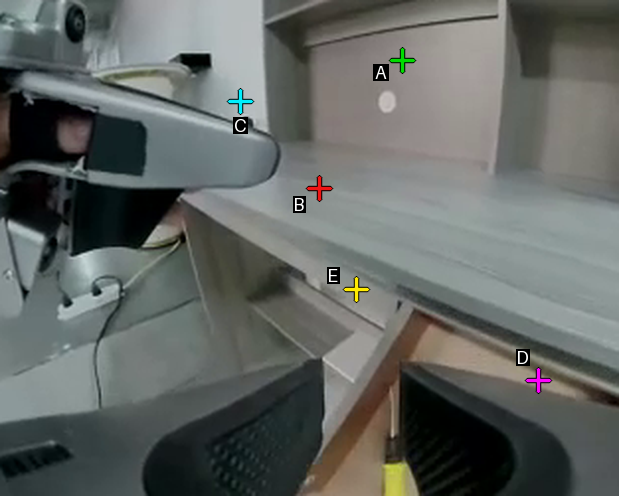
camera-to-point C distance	116.9 cm
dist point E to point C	115.9 cm
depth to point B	35.8 cm
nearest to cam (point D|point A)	point D
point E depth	27.0 cm
